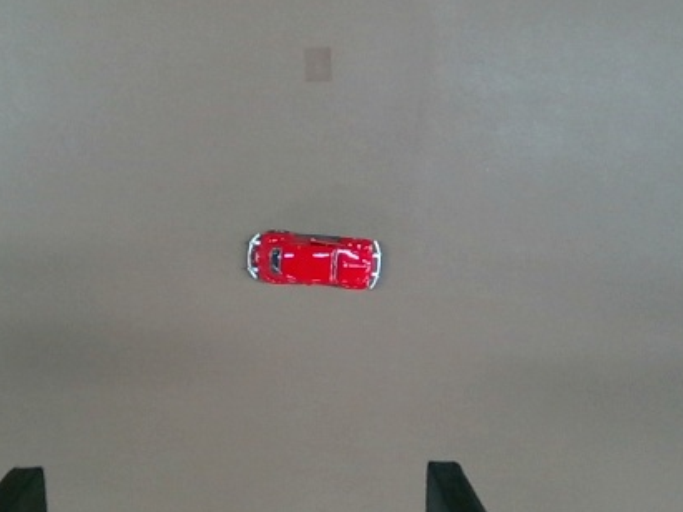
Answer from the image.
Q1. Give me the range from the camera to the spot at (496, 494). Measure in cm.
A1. 64.0 cm.

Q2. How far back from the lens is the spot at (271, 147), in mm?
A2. 567 mm.

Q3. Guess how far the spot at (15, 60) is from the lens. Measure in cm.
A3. 53.3 cm.

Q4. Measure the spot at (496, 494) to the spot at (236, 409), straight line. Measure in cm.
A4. 26.2 cm.

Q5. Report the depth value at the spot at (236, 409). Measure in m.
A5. 0.604 m.

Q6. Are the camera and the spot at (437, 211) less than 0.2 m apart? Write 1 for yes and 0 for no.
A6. 0

